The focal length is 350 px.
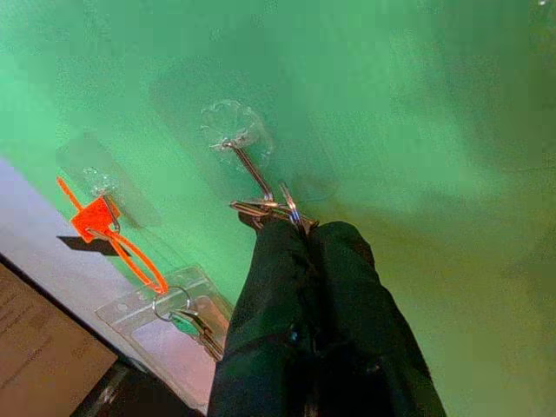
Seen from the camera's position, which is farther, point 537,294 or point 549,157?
point 537,294

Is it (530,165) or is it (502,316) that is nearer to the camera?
(530,165)

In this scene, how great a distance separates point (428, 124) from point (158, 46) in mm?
75

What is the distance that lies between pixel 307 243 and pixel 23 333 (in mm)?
643

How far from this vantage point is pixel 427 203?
91 mm

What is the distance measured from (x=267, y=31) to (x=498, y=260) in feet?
0.272

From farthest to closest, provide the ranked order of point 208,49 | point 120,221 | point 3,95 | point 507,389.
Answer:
point 120,221 → point 3,95 → point 507,389 → point 208,49

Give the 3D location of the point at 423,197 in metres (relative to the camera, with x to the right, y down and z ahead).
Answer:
(0.038, -0.002, 0.091)

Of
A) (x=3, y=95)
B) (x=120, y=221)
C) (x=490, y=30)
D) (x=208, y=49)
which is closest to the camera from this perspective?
(x=490, y=30)

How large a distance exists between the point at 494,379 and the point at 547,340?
0.037 meters

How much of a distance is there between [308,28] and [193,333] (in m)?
0.170

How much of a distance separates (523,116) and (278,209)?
0.227ft

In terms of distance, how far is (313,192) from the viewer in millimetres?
108

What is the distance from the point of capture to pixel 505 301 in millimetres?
101

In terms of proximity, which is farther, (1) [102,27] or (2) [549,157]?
(1) [102,27]

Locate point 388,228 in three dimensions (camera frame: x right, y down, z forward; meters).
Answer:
(0.033, 0.007, 0.103)

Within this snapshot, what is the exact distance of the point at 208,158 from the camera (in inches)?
4.75

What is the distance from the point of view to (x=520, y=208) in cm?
8.0

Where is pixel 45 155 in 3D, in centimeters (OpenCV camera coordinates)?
(-12.6, -2.7, 18.9)

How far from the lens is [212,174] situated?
0.412 feet

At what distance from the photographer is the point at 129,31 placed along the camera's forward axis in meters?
0.099

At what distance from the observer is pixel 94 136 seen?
150mm

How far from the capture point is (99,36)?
0.349 feet
